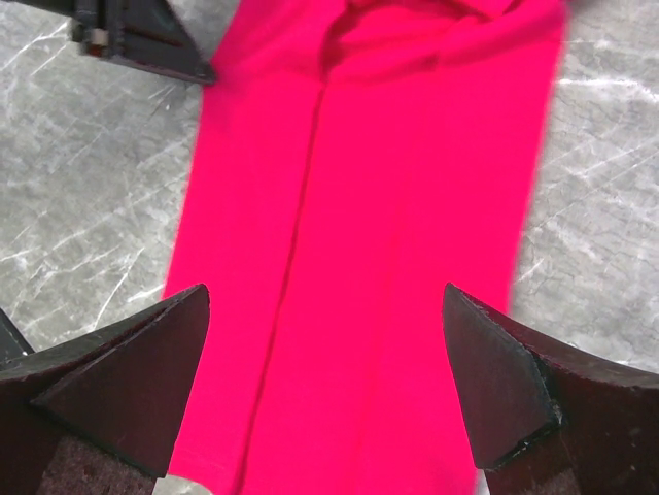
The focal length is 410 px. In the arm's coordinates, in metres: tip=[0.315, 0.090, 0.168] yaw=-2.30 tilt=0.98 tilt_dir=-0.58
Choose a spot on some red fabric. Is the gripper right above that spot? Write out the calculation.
Red fabric: at (372, 129)
Going straight down, the gripper lands at: (381, 289)
Gap right in the picture: about -0.004 m
Gap up in the picture: about 0.120 m
Picture right, in the arm's axes = (cos(yaw), sin(yaw)) = (cos(-2.30), sin(-2.30)) = (-0.666, -0.746)
Picture up, in the arm's axes = (-sin(yaw), cos(yaw)) = (0.746, -0.666)
Move = gap right * picture right + gap up * picture up = -0.004 * (-0.666, -0.746) + 0.120 * (0.746, -0.666) = (0.092, -0.077) m
Goal = tip + move = (0.315, 0.090) + (0.092, -0.077) = (0.407, 0.013) m
Distance to move = sqrt(0.092^2 + (-0.077)^2) = 0.120 m
Lined up (within 0.02 m)? 0.120 >= 0.02, so no
